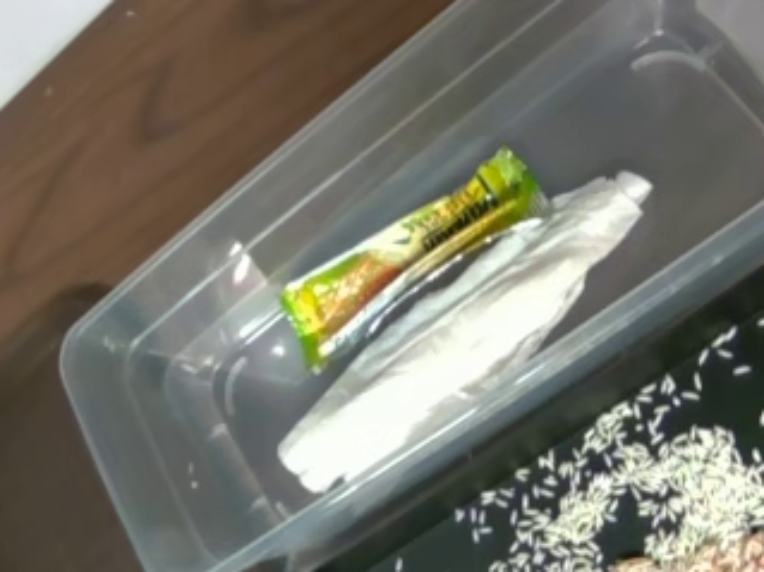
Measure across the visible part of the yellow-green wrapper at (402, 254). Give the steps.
Actual size ~ 13.1 cm
Opposite edges: (298, 331), (524, 166)
Apparent size = sqrt((524 - 298)**2 + (331 - 166)**2) = 280 px
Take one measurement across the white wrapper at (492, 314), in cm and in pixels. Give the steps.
Actual size ~ 19.8 cm
Opposite edges: (295, 470), (651, 189)
Apparent size = sqrt((651 - 295)**2 + (470 - 189)**2) = 454 px
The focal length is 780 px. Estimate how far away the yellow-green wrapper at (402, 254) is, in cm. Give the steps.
Depth = focal length * actual size / apparent size = 780 * 13.1 / 280 = 36.5 cm
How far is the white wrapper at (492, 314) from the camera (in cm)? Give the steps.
Depth = focal length * actual size / apparent size = 780 * 19.8 / 454 = 34.0 cm
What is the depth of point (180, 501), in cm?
34.9
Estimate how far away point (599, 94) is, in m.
0.356
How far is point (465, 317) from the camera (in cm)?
35.0
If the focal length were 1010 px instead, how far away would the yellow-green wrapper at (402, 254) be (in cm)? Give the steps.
Depth = focal length * actual size / apparent size = 1010 * 13.1 / 280 = 47.3 cm
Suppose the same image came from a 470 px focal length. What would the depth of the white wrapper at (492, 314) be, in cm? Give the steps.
Depth = focal length * actual size / apparent size = 470 * 19.8 / 454 = 20.5 cm
